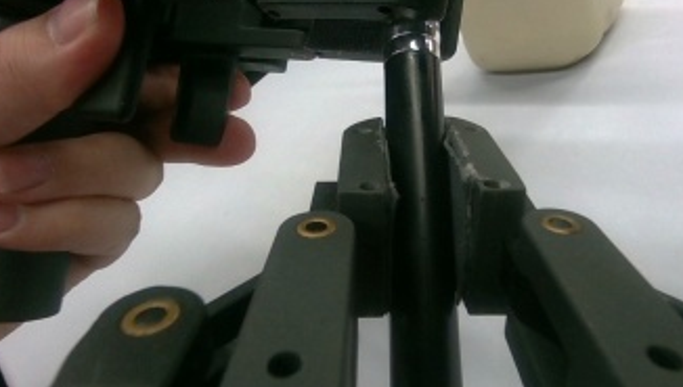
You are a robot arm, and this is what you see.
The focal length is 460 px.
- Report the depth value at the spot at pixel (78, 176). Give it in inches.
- It's 5.0 in away.
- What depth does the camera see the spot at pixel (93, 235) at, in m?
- Roughly 0.135 m from the viewpoint.
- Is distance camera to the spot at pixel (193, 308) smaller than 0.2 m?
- yep
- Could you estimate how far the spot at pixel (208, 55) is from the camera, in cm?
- The spot at pixel (208, 55) sits about 13.6 cm away.
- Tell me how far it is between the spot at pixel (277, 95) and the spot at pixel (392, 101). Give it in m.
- About 0.381 m, straight-line.
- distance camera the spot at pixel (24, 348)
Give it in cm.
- It's roughly 32.1 cm from the lens.
